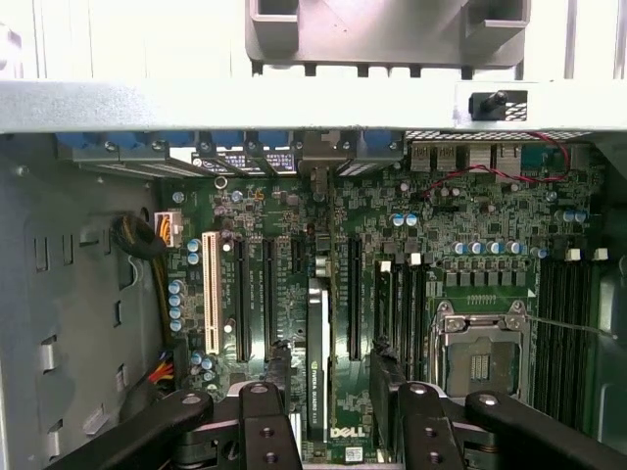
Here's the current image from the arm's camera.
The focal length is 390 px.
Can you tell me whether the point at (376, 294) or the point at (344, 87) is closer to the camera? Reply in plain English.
Comparing the point at (376, 294) and the point at (344, 87), the smaller distance from the camera belongs to the point at (344, 87).
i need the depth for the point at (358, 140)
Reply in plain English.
In this image, the depth of the point at (358, 140) is roughly 6.5in.
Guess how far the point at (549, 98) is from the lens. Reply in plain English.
The camera is separated from the point at (549, 98) by 5.0in.
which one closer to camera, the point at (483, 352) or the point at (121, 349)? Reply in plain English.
When the point at (483, 352) and the point at (121, 349) are compared by distance to the camera, the closer is the point at (121, 349).
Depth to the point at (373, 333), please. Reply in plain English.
The camera sees the point at (373, 333) at a depth of 11.2in.
